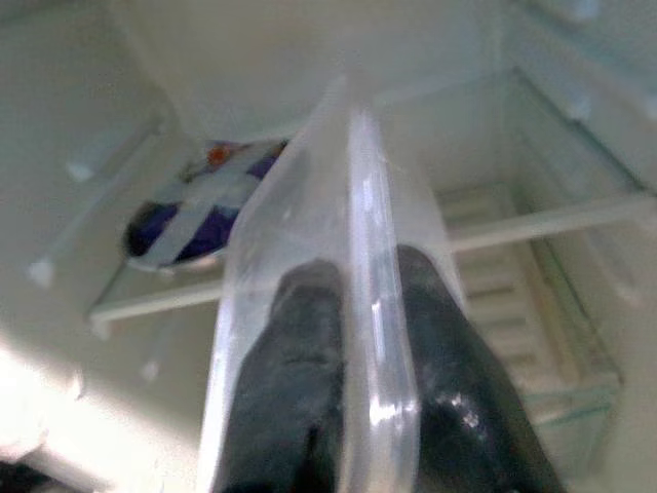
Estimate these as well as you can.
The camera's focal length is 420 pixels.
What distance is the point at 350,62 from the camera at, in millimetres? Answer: It's 403 millimetres away.
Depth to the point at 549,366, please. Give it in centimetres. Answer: The depth is 30.7 centimetres.
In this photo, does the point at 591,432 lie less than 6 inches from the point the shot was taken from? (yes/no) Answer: No.
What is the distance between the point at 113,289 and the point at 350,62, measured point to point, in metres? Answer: Best guess: 0.298 metres.
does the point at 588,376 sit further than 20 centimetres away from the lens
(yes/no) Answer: Yes.
